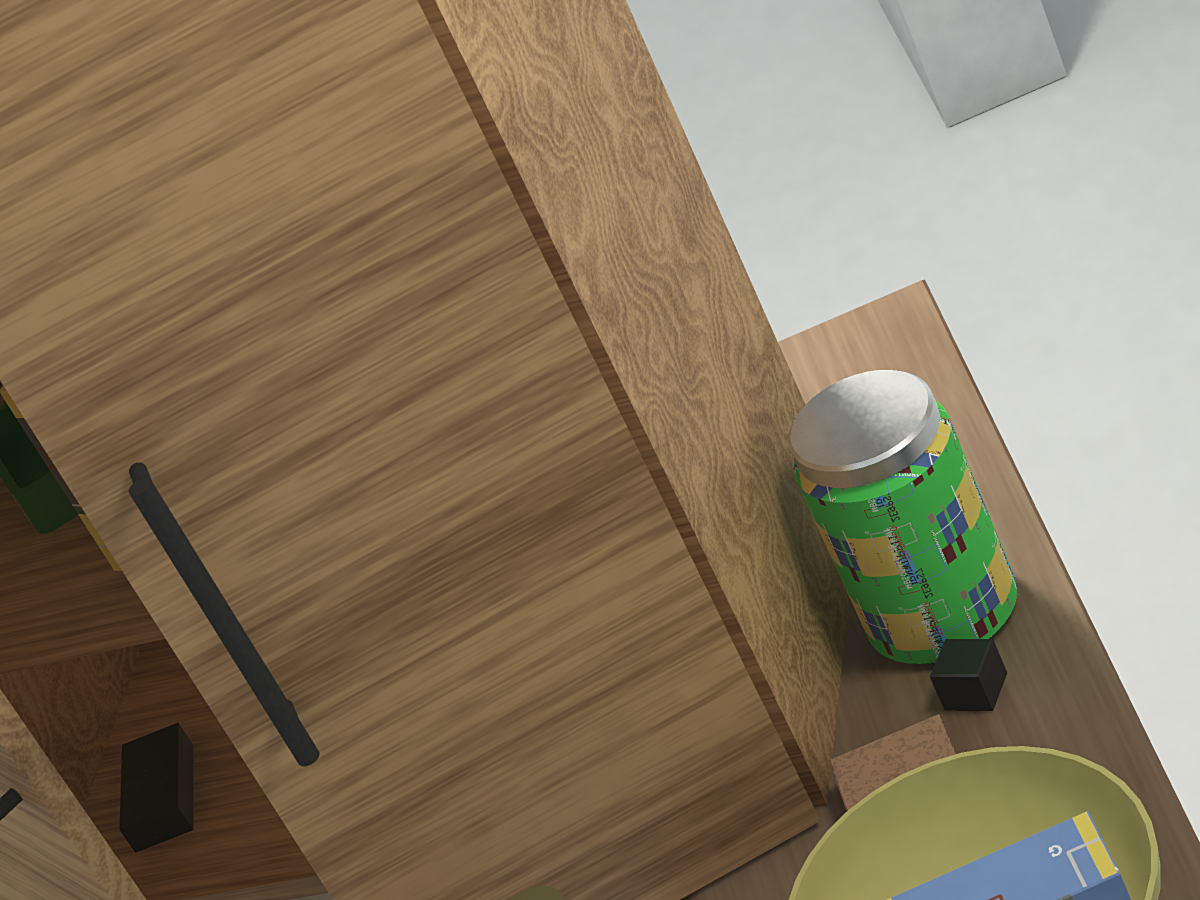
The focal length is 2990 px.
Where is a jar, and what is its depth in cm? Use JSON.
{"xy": [901, 514], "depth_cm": 150.5}
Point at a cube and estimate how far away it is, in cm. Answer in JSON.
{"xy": [968, 674], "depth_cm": 151.5}
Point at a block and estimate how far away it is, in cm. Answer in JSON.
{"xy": [157, 788], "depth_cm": 168.8}
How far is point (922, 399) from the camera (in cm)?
151.1
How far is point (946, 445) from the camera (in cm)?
150.9
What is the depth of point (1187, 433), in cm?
313.7
